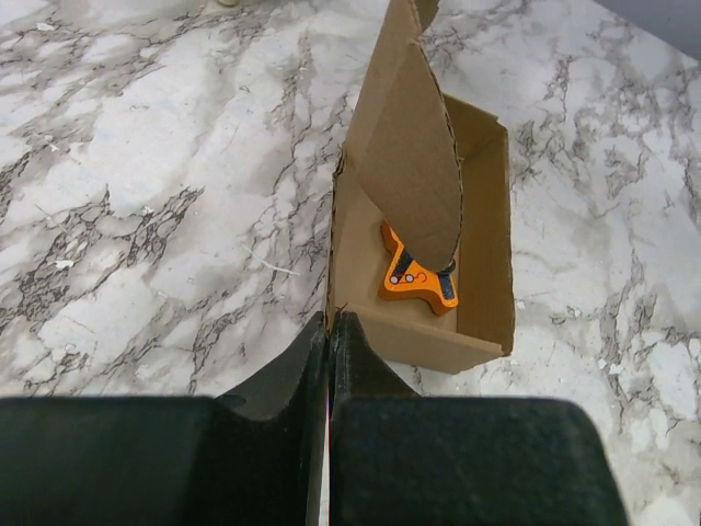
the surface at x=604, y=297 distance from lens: 32.4 centimeters
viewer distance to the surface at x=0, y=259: 23.5 centimeters
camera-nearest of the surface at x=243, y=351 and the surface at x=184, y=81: the surface at x=243, y=351
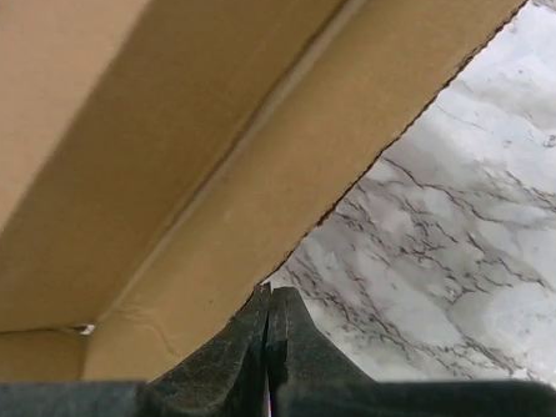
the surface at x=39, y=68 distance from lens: 11.7 centimeters
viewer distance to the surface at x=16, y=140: 11.9 centimeters
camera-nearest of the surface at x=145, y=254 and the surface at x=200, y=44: the surface at x=200, y=44
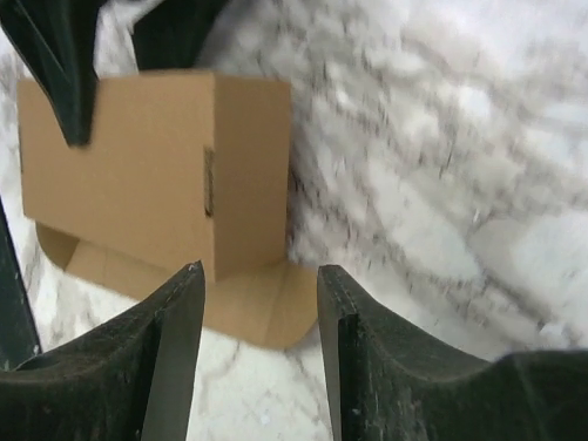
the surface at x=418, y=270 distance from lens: 21.9 centimeters
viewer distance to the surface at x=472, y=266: 20.8 centimeters
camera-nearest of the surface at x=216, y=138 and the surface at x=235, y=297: the surface at x=216, y=138
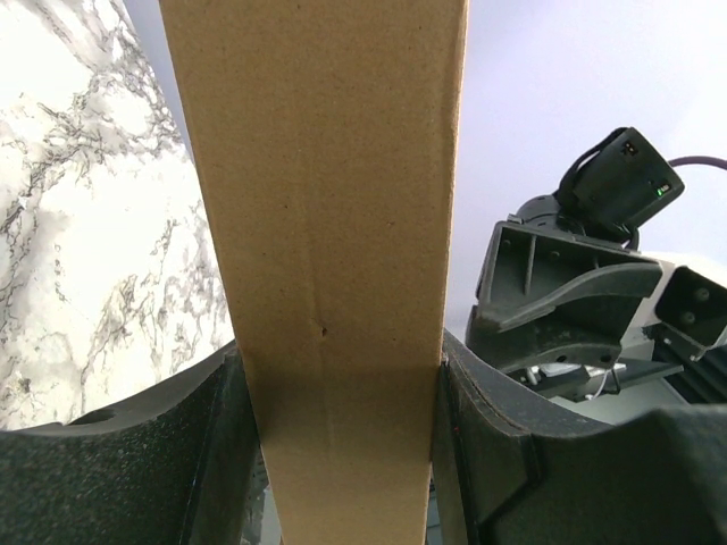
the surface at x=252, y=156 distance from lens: 8.1 centimeters
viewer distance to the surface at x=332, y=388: 11.1 centimeters
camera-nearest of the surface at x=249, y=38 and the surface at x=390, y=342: the surface at x=249, y=38
